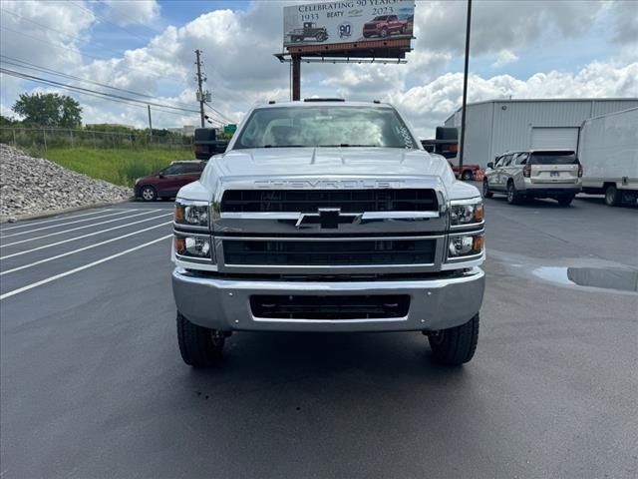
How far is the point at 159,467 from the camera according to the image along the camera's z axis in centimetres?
238

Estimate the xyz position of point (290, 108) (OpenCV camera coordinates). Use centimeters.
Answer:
(-28, -130, 451)

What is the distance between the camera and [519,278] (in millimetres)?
5949

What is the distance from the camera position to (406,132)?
167 inches

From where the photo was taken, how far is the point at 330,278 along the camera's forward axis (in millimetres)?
2670

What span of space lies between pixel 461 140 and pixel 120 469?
77.6ft

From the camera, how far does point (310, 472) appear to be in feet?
7.61

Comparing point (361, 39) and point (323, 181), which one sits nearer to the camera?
point (323, 181)

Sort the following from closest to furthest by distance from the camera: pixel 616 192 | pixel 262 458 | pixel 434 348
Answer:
1. pixel 262 458
2. pixel 434 348
3. pixel 616 192

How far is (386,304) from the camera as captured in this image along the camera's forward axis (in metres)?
2.65

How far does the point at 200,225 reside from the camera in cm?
270

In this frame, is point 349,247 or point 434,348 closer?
point 349,247

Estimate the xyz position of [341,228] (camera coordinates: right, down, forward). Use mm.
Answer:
(128, -65, 2600)

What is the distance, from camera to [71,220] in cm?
1377

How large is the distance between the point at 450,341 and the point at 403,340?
0.72 metres

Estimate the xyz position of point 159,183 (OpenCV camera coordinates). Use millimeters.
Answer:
(-6744, -2389, 19344)

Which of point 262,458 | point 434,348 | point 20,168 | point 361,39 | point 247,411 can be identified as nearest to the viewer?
point 262,458

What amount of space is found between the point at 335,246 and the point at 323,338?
5.08ft

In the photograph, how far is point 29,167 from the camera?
64.8 feet

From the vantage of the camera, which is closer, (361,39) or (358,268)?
(358,268)

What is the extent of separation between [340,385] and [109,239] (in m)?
8.22

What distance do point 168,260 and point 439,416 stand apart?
5603 mm

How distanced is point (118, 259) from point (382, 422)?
6098 mm
